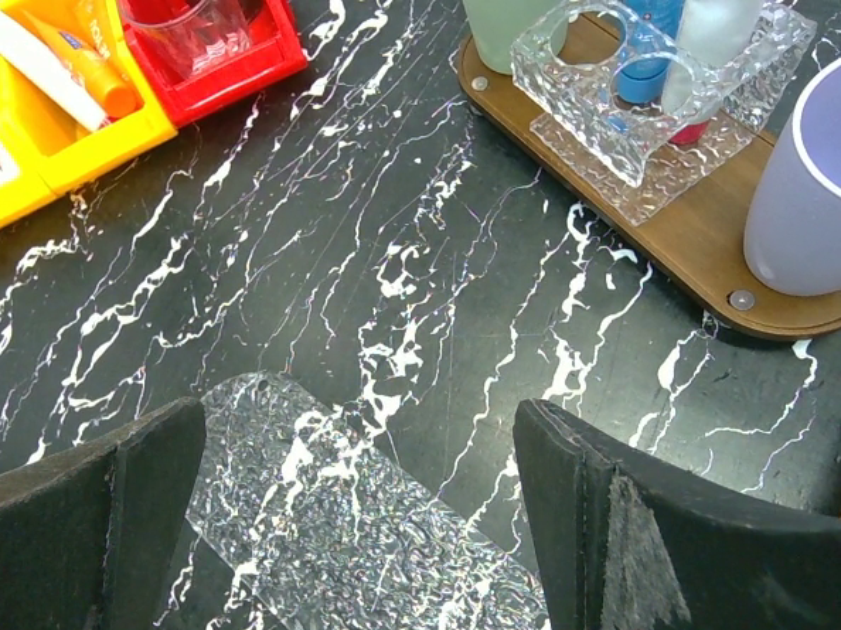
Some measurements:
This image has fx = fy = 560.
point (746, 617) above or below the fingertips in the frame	below
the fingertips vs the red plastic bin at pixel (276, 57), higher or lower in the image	lower
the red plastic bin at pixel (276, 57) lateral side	left
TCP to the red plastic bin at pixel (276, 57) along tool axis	36.9 centimeters
